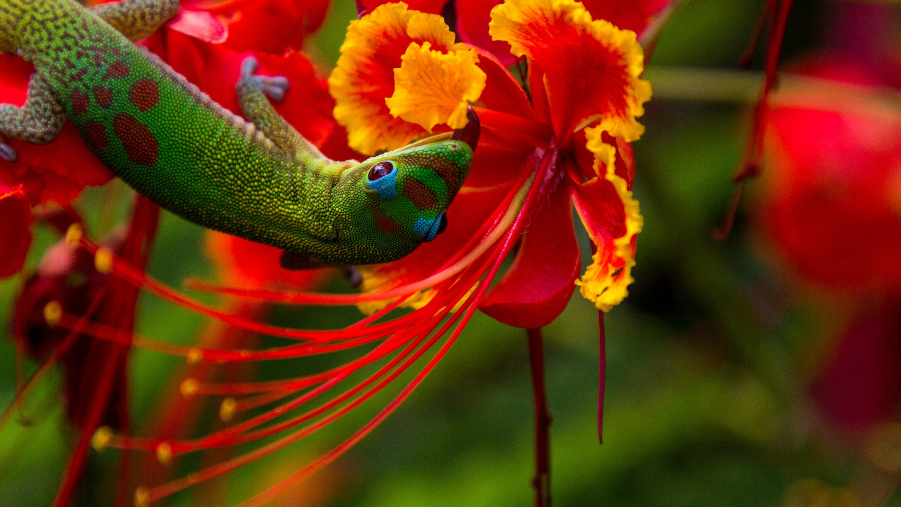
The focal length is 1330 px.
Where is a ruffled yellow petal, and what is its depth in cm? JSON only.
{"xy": [618, 248], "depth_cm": 14.0}
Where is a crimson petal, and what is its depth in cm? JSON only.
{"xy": [539, 269], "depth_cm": 15.1}
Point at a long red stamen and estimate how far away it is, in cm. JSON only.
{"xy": [423, 348], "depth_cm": 15.5}
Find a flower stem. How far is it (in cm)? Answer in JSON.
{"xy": [541, 451], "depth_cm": 15.6}
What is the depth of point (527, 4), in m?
0.14
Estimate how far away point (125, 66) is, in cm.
15.7
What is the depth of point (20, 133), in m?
0.15
